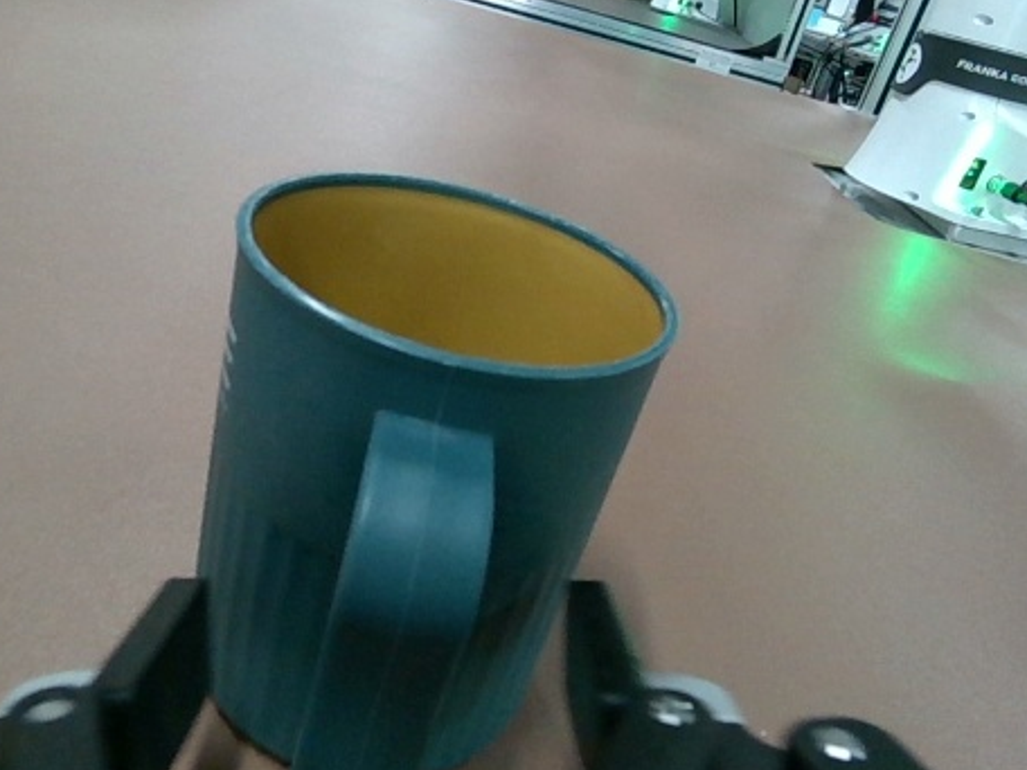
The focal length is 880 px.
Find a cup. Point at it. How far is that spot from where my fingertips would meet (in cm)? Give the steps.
Where the fingertips would meet: pixel (386, 614), depth ~ 16.4 cm
Cup: pixel (438, 386), depth ~ 12.2 cm
Ahead = object depth - fingertip depth = 12.2 - 16.4 = -4.2 cm
Right of the fingertips ~ 1.0 cm
Down from the fingertips ~ -4.8 cm
Total distance = sqrt(ahead**2 + right**2 + down**2) = sqrt((-4.2)**2 + 1.0**2 + (-4.8)**2) = 6.5 cm
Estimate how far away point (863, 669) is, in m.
0.220
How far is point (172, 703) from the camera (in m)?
0.138
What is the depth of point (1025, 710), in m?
0.220
